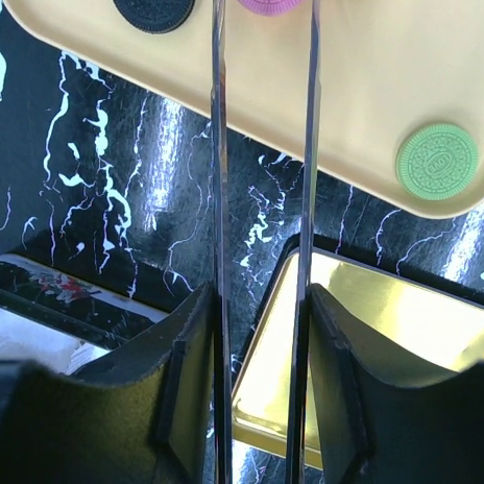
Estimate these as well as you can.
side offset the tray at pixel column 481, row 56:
4.7 in to the right
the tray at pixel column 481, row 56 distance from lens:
8.7 in
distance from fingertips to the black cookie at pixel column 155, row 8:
6.7 in
